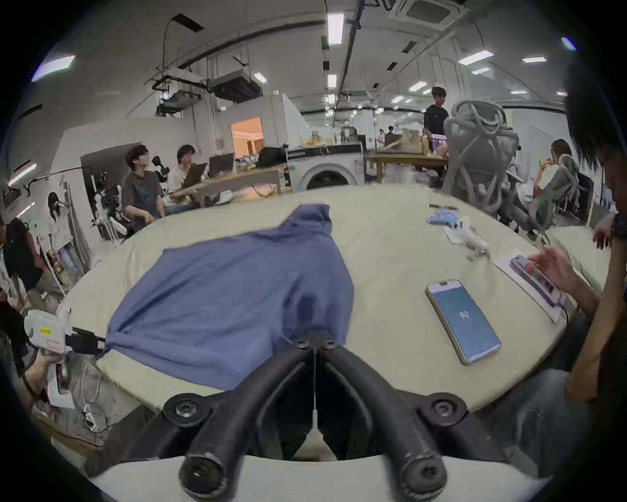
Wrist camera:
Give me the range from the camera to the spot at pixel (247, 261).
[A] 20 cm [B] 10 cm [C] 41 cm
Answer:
C
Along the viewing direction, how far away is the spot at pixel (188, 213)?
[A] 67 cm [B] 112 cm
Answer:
B
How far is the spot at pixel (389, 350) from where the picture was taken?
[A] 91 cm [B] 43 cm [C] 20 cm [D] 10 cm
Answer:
C
